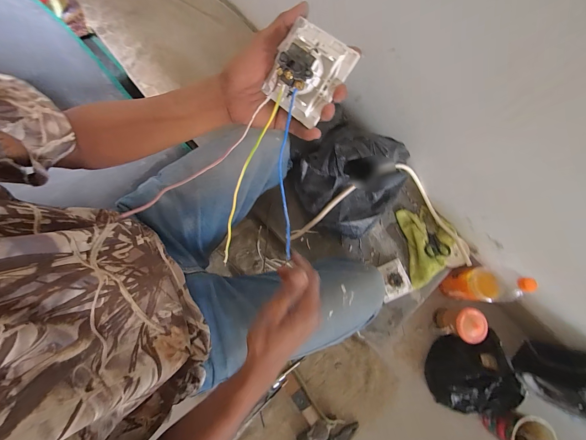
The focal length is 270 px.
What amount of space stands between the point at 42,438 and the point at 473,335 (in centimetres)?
77.6

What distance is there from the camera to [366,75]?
1.875 feet

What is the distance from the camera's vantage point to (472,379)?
65.4 cm

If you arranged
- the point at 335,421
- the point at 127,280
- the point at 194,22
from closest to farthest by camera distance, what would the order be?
the point at 127,280 → the point at 335,421 → the point at 194,22

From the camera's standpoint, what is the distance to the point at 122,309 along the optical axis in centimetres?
30.5

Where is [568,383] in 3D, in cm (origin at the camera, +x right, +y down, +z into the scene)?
(64.0, 38.0, 61.4)

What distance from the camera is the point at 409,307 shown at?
0.677m

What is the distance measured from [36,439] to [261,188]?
0.471 meters

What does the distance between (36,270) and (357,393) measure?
75.1 centimetres

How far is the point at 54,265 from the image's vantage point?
252 mm

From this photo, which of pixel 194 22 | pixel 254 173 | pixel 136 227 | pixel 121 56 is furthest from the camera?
pixel 194 22

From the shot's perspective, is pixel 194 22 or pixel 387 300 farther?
pixel 194 22

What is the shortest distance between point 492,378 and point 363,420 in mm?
329

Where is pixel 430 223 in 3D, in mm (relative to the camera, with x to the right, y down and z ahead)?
(379, 9, 726)

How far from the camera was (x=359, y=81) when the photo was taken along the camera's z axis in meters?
0.586

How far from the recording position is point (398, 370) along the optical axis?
0.722m

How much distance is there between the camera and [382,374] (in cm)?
71.9

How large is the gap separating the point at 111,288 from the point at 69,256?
0.170ft

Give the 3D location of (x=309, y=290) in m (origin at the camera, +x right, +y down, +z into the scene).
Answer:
(0.020, 0.081, 0.307)

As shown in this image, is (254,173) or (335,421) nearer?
(254,173)

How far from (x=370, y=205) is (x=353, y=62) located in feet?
1.408

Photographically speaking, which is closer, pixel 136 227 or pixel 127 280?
pixel 127 280

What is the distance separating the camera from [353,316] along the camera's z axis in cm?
52.3
